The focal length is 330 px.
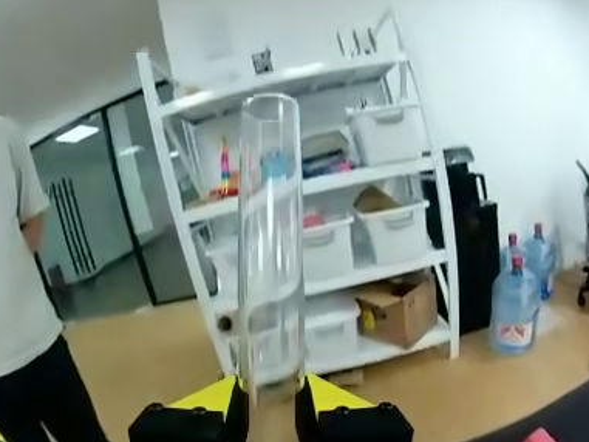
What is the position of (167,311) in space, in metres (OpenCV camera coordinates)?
(-1.281, 0.894, 3.037)

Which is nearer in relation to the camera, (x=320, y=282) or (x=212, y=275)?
(x=320, y=282)

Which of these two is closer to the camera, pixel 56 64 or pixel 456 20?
pixel 456 20

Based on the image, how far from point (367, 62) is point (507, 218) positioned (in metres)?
1.382

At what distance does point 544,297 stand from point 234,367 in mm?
1948

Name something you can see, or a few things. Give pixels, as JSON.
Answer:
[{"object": "clear glass test tube", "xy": [271, 209]}]

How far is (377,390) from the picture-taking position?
1.362 m

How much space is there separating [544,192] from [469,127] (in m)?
0.751

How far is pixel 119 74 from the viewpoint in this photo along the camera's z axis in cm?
279.0

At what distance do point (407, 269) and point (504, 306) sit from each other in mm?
560

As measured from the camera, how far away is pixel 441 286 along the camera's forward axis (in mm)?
1520

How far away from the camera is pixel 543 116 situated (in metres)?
1.668

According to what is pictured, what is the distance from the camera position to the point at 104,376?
1.942 m

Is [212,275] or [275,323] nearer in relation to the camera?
[275,323]

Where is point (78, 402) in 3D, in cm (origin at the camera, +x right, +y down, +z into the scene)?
(-54.9, 44.3, 59.5)

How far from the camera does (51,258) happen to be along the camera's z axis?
10.579ft

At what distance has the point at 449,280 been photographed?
1.388m

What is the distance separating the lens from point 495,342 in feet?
4.492
